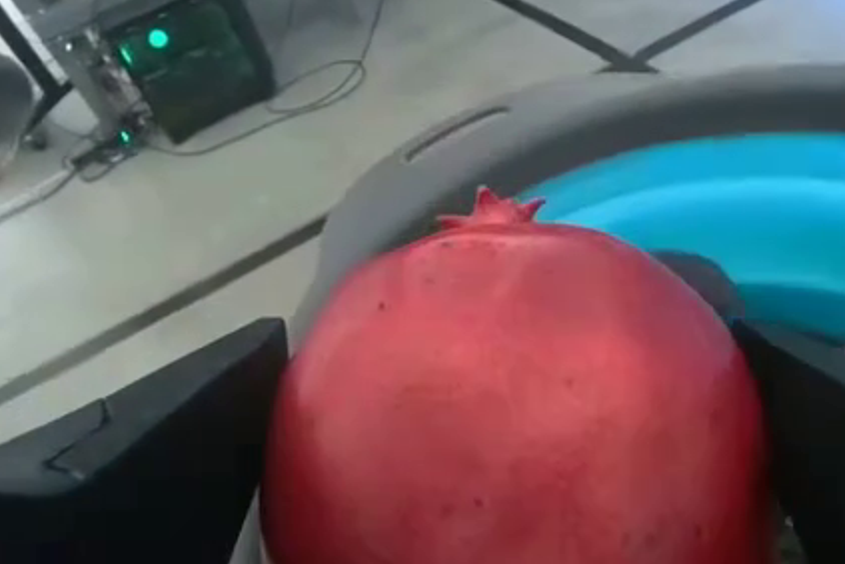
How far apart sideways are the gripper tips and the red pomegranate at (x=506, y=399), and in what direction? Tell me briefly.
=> From here, 5 millimetres to the left.
